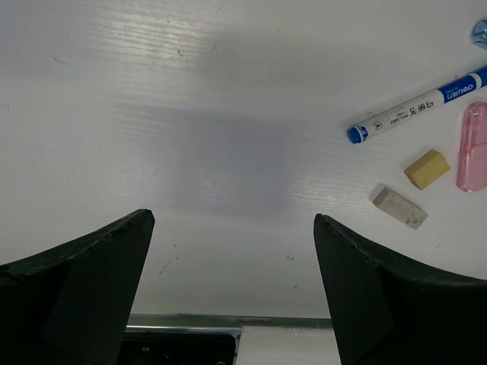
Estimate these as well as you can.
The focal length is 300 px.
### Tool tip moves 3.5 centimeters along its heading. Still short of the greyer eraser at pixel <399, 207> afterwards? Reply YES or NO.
YES

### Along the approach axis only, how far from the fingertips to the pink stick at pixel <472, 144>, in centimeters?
Approximately 11.9 centimeters.

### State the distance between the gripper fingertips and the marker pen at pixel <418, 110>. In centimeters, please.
Something like 19.7 centimeters.

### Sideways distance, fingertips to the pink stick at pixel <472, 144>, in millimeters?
Something like 213 millimeters right.

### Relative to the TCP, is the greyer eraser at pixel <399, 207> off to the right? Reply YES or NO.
YES

